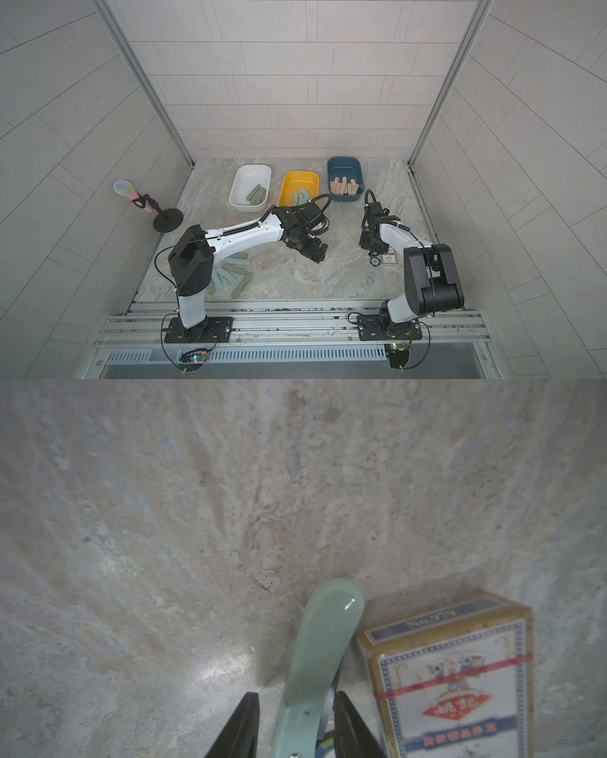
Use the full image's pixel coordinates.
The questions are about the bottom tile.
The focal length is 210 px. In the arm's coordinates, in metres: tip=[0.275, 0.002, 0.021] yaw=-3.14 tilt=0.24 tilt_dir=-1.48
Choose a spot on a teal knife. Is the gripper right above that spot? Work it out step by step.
Teal knife: at (321, 635)
Going straight down, the gripper lands at: (296, 696)
Error right in the image ≈ 0.010 m
Error up in the image ≈ 0.030 m
Image right, in the arm's axes = (cos(yaw), sin(yaw)) = (cos(-3.14), sin(-3.14)) = (-1.000, -0.002)
Image up, in the arm's axes = (-sin(yaw), cos(yaw)) = (0.002, -1.000)
Move = error right × image right + error up × image up = 0.010 × (-1.000, -0.002) + 0.030 × (0.002, -1.000) = (-0.010, -0.030) m
Target = tip + move = (0.275, 0.002) + (-0.010, -0.030) = (0.265, -0.028) m
Distance to move = √((-0.010)² + (-0.030)²) = 0.032 m
Lined up (within 0.02 m)? 0.032 ≥ 0.02, so no
